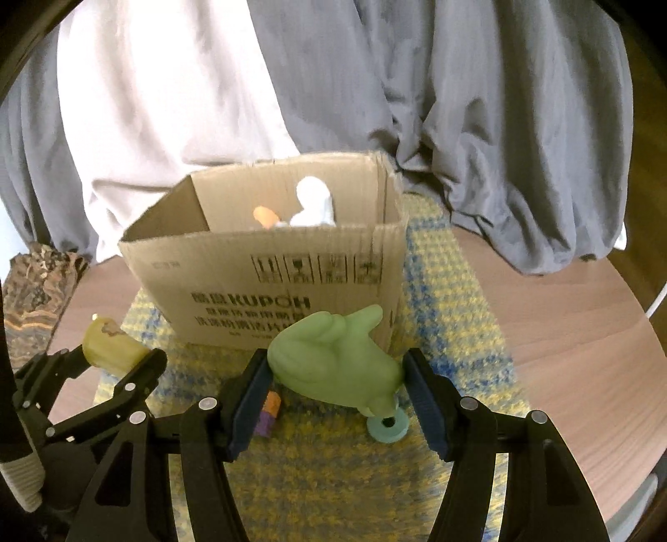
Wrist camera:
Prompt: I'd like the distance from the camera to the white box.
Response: No white box in view, so I can't say.

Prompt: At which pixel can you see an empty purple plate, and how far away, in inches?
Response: I don't see any empty purple plate in this image.

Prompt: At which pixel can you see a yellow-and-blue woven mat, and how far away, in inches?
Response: (450,317), 10.5 inches

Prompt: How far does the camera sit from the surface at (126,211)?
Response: 13.8 inches

